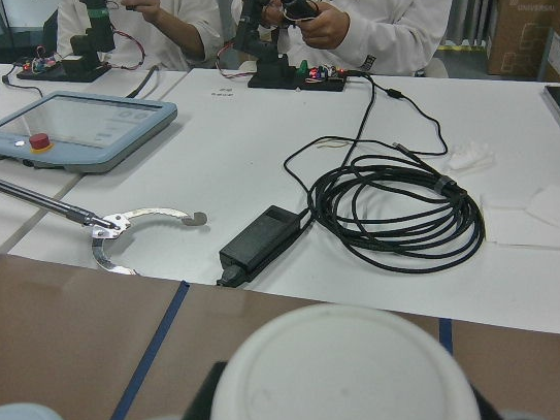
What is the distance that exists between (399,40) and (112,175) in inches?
32.02

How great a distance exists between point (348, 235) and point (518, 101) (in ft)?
1.619

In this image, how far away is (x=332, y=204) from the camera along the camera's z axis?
0.649 m

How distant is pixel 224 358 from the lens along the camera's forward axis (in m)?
0.390

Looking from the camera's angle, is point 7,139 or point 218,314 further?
point 7,139

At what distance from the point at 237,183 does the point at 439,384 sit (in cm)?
62.4

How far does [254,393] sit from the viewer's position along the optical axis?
114 millimetres

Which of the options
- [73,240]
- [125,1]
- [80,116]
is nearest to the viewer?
[73,240]

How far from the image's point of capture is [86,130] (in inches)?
32.44

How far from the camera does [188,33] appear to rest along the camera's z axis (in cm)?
133.7

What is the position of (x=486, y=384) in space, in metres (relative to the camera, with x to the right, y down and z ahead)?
(0.155, 0.131, 0.355)

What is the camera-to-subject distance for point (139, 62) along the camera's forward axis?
47.59 inches

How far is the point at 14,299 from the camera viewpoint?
1.510ft

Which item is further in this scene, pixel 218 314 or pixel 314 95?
pixel 314 95

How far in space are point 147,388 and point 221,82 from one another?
2.533 ft

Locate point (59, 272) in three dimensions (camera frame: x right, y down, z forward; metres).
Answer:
(-0.219, 0.063, 0.484)

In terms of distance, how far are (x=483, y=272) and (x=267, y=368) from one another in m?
0.485

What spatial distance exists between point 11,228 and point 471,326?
59.8cm

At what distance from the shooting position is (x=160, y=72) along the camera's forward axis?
1.091 m

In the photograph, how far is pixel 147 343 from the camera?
1.346 feet

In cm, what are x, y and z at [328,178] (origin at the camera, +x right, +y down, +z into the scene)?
(7.0, -4.6, 68.7)

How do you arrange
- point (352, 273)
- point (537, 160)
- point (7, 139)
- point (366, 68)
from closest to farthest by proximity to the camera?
point (352, 273)
point (537, 160)
point (7, 139)
point (366, 68)

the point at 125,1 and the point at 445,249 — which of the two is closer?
the point at 445,249
